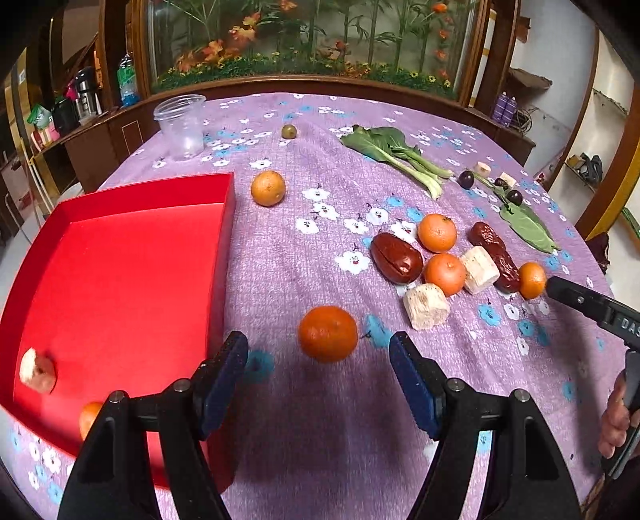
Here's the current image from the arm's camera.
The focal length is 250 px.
Q: How wide should I open the fingers to get around the lone orange at (x=328, y=334)?
[A] 5.4cm [B] 3.4cm
A: B
Q: Which of the red tray at (x=120, y=280) and the small green fruit at (x=289, y=131) is the camera farther from?
[A] the red tray [B] the small green fruit
A: B
Q: Distance of the lone orange at (x=328, y=334) relative to the red tray at (x=120, y=280)?
[A] 17.3cm [B] 12.2cm [C] 8.6cm
A: A
